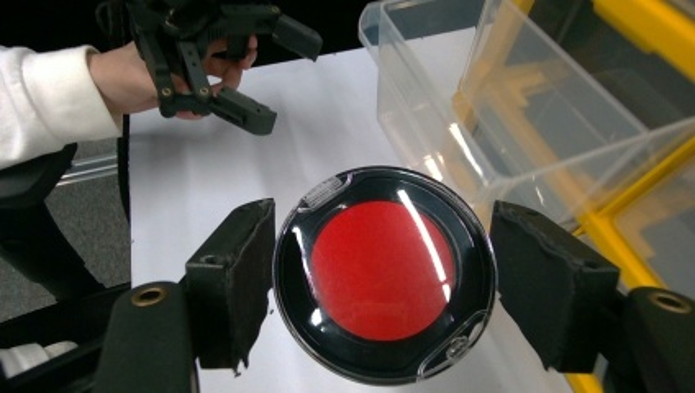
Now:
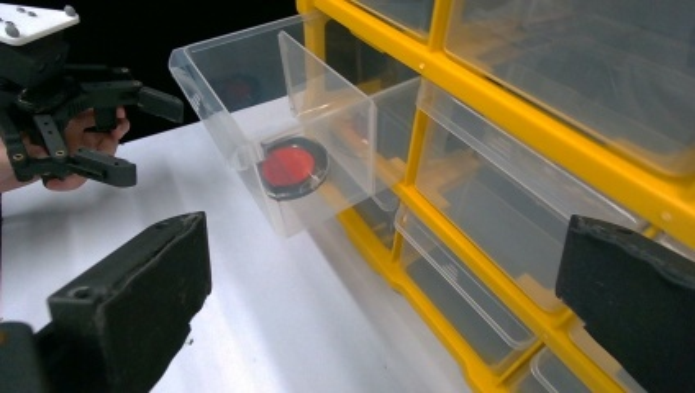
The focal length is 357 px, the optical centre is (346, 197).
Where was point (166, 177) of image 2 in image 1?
[281, 117]
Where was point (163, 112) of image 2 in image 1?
[298, 47]
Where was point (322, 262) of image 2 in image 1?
hidden
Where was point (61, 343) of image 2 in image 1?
on the gripper
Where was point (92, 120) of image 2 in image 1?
[222, 45]
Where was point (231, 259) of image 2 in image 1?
hidden
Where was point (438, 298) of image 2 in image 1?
hidden
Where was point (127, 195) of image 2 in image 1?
[241, 130]
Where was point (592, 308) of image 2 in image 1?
on the gripper
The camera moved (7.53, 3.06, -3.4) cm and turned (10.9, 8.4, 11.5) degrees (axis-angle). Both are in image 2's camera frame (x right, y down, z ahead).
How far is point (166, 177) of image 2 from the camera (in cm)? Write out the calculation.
Match in image 1: (281, 117)
Lens distortion: small
Without the rotation = (281, 117) rotated by (-10.9, -8.4, -11.5) degrees = (219, 204)
Parallax in x = 219 − 166 = 53 px
Pixels from centre = 219 − 346 = -127 px
Depth = (focal length × move right − pixels from centre × move ahead) ÷ parallax = (357 × 7.53 − (-127) × (-3.4)) ÷ 53 = (2688.21 − 431.8) ÷ 53 = 2256.41 ÷ 53 = 42.6 cm
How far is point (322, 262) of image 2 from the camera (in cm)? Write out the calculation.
Match in image 1: hidden, so can't triangulate
Estimated depth ≈ 34.7 cm
